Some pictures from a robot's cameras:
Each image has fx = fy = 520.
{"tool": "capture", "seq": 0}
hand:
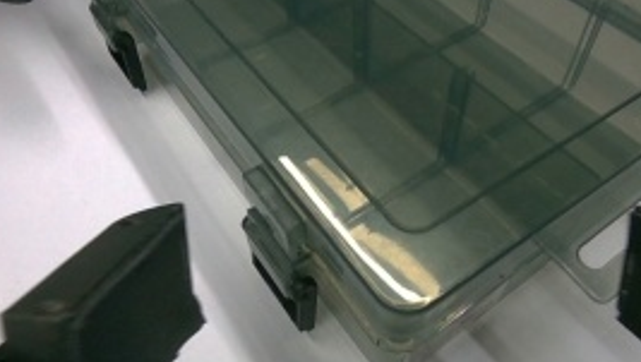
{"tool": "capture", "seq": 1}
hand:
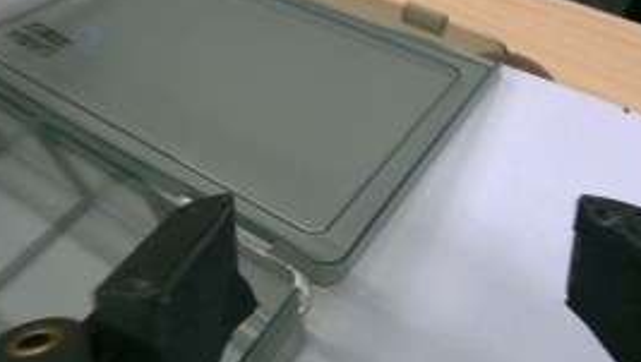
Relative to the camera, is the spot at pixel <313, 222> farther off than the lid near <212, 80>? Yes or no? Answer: No.
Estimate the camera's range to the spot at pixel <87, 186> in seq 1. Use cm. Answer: 19
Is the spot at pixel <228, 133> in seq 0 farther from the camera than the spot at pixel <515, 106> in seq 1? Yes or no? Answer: No.
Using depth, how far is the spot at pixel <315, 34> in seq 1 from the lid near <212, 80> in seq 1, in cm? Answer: 5
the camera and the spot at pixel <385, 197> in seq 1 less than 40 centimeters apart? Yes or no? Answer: Yes.
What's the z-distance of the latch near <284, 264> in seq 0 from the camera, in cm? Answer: 12
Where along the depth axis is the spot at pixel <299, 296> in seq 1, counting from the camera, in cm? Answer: 12
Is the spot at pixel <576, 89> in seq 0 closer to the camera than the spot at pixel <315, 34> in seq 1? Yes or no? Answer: Yes.
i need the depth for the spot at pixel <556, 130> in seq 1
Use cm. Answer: 20
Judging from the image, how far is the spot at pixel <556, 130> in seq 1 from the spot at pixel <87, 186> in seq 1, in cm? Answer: 17
